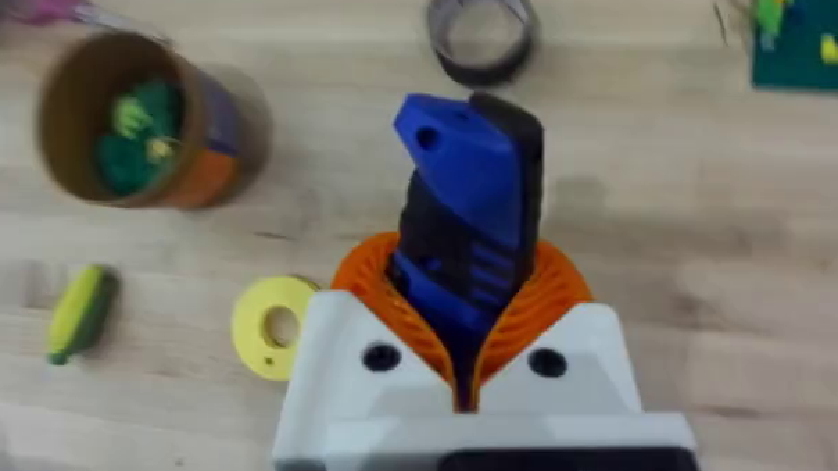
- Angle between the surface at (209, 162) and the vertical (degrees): 7
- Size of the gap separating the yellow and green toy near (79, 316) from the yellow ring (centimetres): 13.1
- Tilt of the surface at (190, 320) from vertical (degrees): 90
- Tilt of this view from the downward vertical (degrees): 13
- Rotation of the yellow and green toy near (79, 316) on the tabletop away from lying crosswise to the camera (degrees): 83
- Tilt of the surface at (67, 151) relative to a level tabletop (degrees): 79
